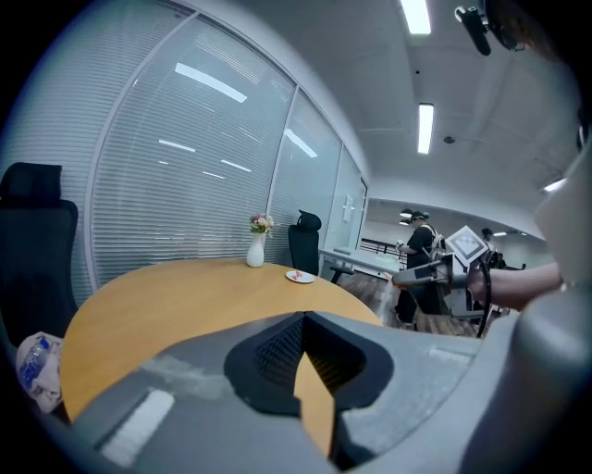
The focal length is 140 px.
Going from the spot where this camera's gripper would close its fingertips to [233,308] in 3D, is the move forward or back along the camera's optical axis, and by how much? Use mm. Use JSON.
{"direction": "forward", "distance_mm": 269}

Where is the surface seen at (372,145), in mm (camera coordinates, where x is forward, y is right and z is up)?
(2994, 1918, 2463)

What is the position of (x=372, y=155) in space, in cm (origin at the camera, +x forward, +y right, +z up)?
(326.5, 203.4, 232.8)

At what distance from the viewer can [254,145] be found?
34.51 inches

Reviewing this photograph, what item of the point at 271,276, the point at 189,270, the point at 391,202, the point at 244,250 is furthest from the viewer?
the point at 391,202

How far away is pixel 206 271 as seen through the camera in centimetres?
57.5

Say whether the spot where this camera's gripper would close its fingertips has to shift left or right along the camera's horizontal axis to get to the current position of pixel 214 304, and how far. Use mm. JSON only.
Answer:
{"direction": "left", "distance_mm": 272}

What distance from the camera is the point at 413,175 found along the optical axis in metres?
2.815

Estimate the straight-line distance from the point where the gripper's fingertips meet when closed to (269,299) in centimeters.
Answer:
42.0

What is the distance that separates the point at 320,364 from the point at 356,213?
10.642ft

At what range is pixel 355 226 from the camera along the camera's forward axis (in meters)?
3.074

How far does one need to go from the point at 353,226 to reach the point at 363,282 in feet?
4.366

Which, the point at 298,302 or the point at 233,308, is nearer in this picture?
the point at 233,308

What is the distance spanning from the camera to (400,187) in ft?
9.951

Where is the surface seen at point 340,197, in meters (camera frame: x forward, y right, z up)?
(2.145, 0.676, 0.680)

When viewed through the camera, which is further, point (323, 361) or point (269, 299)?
point (269, 299)

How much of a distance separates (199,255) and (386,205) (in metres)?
4.801

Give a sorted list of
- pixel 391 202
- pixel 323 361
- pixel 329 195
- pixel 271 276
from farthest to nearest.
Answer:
pixel 391 202, pixel 329 195, pixel 271 276, pixel 323 361

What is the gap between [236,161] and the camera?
813mm

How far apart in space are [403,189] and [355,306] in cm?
382.7

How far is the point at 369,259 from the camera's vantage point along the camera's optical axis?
169.1cm

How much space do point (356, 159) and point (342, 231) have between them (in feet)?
4.733

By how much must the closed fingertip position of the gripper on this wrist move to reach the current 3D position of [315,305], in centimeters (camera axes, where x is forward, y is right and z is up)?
(38.7, 5.6, -19.5)

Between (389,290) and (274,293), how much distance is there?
1409mm

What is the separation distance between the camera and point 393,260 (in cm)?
183.8

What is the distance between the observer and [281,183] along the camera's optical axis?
114.8 cm

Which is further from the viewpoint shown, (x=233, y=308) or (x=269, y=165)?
(x=269, y=165)
